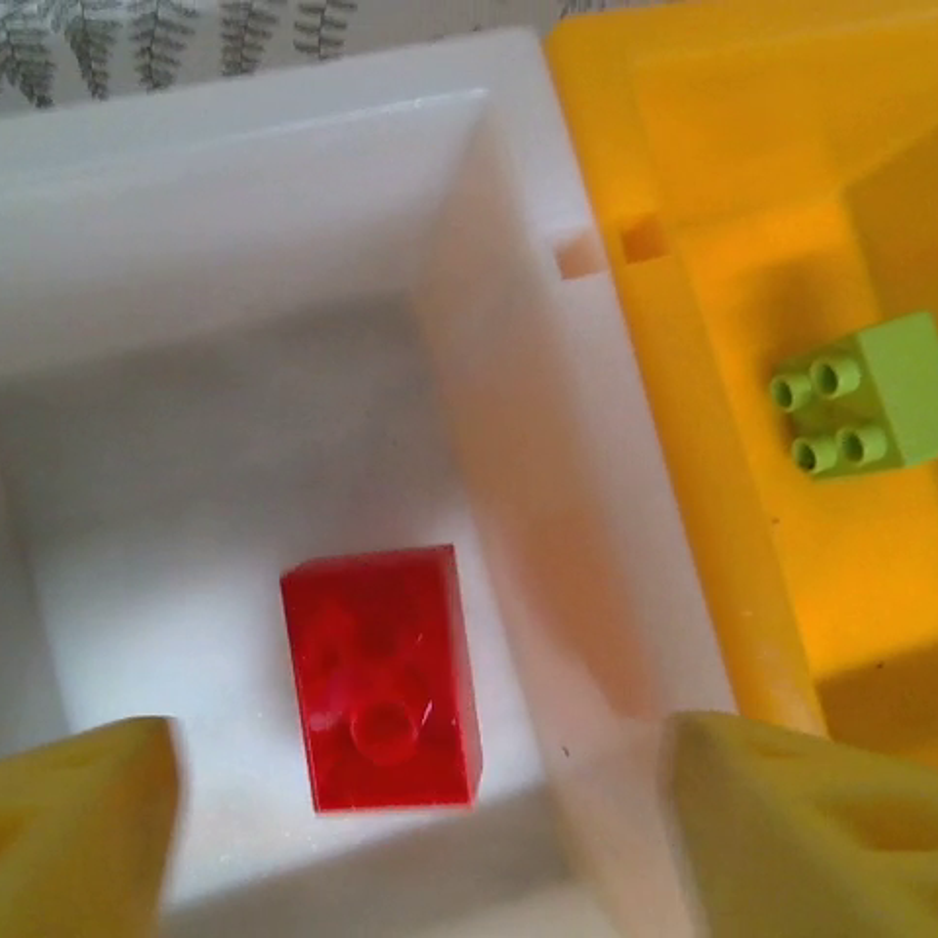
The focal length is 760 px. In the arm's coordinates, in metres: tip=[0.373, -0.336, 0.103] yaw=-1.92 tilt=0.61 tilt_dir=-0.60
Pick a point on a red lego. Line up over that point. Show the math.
Red lego: at (378, 675)
Where the gripper would land: (395, 710)
Gap right in the picture ≈ -0.003 m
Gap up in the picture ≈ 0.005 m
Picture right, in the arm's axes = (cos(yaw), sin(yaw)) = (cos(-1.92), sin(-1.92)) = (-0.342, -0.940)
Picture up, in the arm's axes = (-sin(yaw), cos(yaw)) = (0.940, -0.342)
Move = gap right × picture right + gap up × picture up = -0.003 × (-0.342, -0.940) + 0.005 × (0.940, -0.342) = (0.006, 0.001) m
New position = tip + move = (0.373, -0.336) + (0.006, 0.001) = (0.379, -0.335) m
Length of the move = √(0.006² + 0.001²) = 0.006 m
Already lined up (within 0.02 m)? 0.006 < 0.02, so yes
